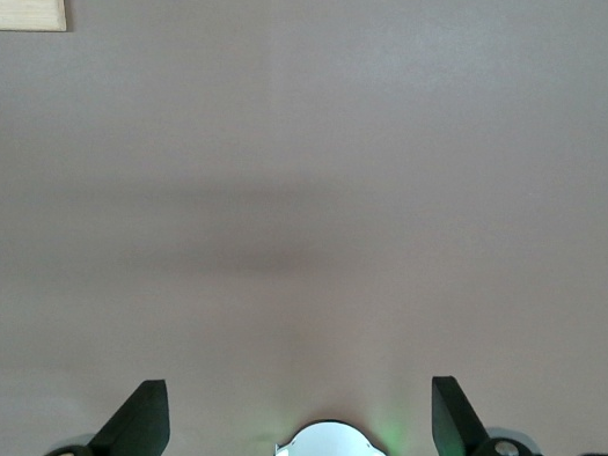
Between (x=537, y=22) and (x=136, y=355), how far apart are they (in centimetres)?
77.6

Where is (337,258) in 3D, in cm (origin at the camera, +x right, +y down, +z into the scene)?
(5.1, 4.6, 67.4)

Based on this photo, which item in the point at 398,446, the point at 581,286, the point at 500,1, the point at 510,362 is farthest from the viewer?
the point at 398,446

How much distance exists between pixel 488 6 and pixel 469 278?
37.8 cm

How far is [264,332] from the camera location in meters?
0.718

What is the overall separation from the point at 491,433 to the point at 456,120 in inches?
20.37

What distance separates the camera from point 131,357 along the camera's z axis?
75.4 cm

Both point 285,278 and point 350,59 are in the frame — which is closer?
point 350,59

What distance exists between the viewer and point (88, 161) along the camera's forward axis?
26.37 inches

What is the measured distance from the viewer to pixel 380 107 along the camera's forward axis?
60.9 cm

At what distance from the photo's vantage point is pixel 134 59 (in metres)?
0.624

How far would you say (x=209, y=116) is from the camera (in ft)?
2.083

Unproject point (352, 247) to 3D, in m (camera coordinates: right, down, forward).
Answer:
(0.073, 0.028, 0.666)

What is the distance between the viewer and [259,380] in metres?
0.743

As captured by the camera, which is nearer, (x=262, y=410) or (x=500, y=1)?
(x=500, y=1)

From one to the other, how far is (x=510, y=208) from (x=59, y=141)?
660 mm

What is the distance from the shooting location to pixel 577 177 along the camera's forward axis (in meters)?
0.607

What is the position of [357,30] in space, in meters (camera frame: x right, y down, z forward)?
(0.071, -0.262, 0.586)

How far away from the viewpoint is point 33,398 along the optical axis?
2.608ft

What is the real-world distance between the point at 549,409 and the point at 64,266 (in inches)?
31.91

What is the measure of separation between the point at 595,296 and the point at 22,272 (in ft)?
2.919

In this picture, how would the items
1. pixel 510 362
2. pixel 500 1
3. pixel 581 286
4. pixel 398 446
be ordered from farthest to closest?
1. pixel 398 446
2. pixel 510 362
3. pixel 581 286
4. pixel 500 1
